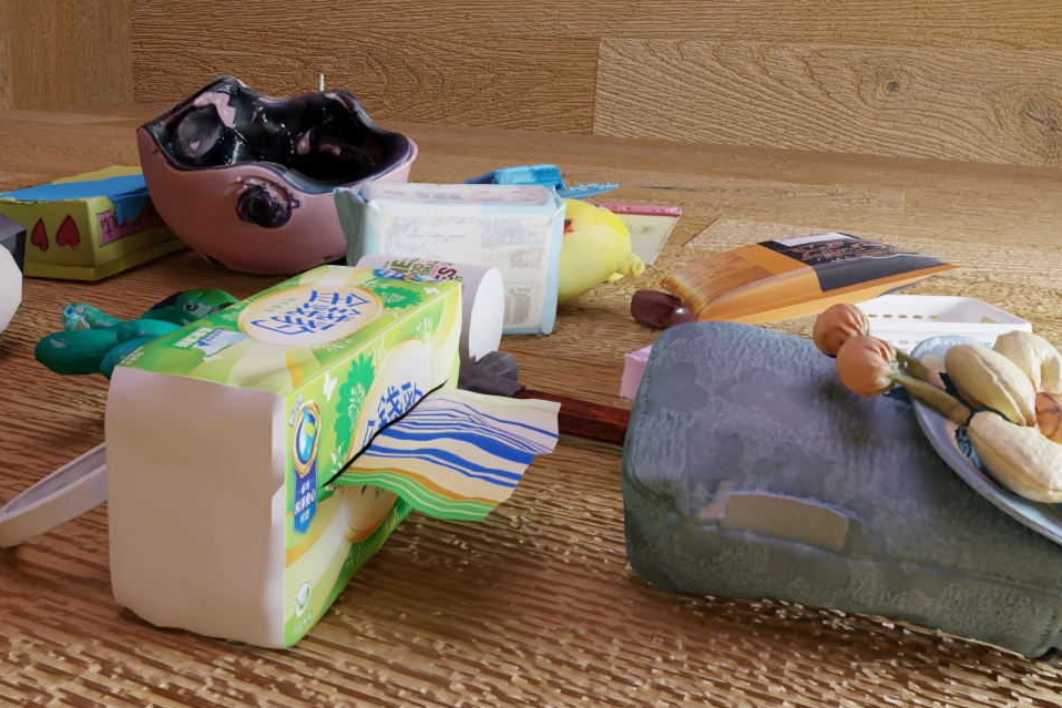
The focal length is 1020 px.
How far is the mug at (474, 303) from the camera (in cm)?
70.1
